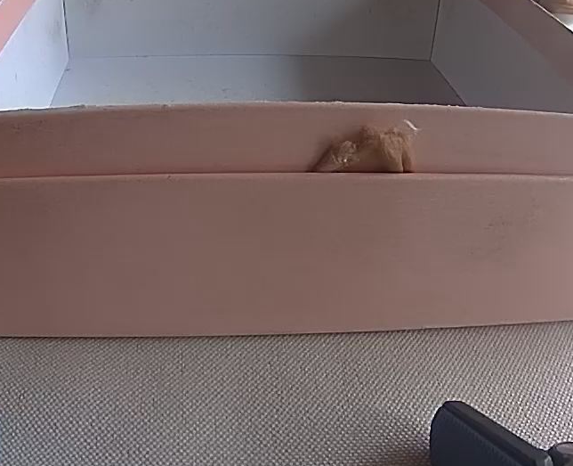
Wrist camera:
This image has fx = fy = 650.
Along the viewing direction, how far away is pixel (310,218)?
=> 156 millimetres
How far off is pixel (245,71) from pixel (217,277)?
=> 176 millimetres
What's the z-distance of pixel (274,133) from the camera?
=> 145 millimetres
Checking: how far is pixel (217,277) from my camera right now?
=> 163 millimetres
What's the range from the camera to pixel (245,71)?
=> 315 millimetres
